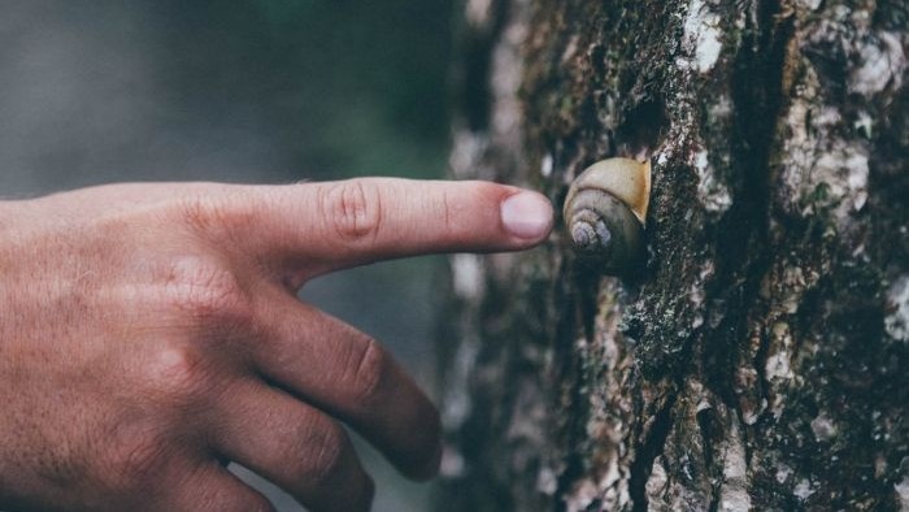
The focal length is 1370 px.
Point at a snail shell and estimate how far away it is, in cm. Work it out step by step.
Position in the image: (609, 213)
Opposite edges: (601, 269), (617, 159)
Span in pixels = √((617 - 601)² + (269 - 159)²) = 111 px
Real span ≈ 2.7 cm
Distance from the camera = focal length × real span / span in pixels = 1370 × 2.7 / 111 = 33.3 cm
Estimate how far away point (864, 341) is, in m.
0.301
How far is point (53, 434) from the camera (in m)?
0.354
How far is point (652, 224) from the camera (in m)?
0.332
